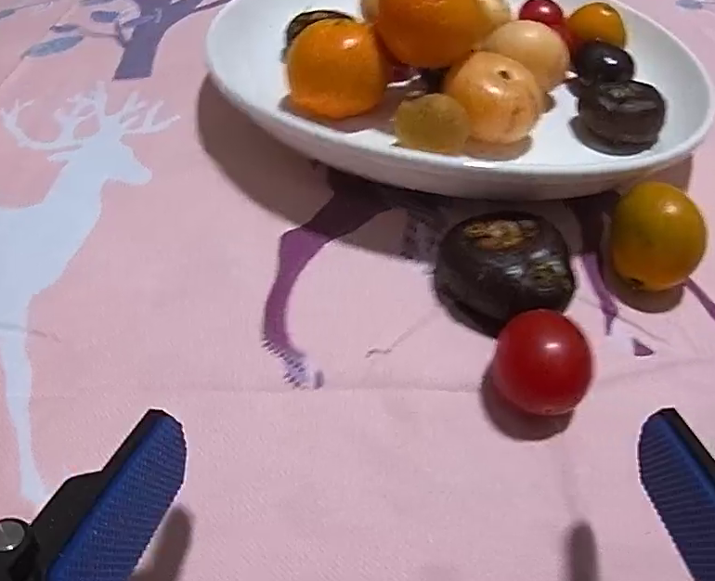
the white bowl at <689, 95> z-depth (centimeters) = 24
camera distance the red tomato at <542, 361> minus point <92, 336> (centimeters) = -3
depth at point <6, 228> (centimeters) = 21
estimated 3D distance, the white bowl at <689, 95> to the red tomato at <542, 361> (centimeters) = 19
